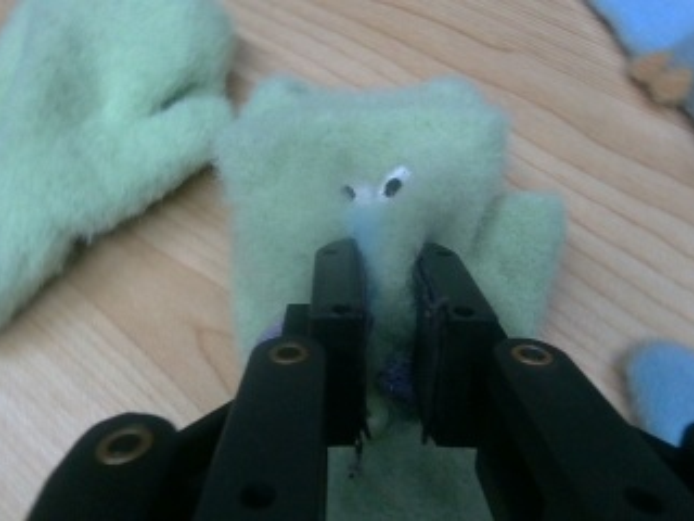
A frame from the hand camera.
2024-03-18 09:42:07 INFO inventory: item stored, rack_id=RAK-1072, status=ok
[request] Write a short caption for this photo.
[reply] A black gripper reaches over a fuzzy green mitten with a little face on a wooden surface.
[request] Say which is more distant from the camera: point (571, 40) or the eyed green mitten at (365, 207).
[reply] point (571, 40)
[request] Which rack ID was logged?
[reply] RAK-1072
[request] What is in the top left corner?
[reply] It is a fuzzy pale green mitten.
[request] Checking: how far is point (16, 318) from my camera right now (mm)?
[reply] approximately 116 millimetres
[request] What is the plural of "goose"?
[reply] Geese
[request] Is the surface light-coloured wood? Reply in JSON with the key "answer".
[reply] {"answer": "yes"}
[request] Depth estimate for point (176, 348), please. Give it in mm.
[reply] approximately 114 millimetres
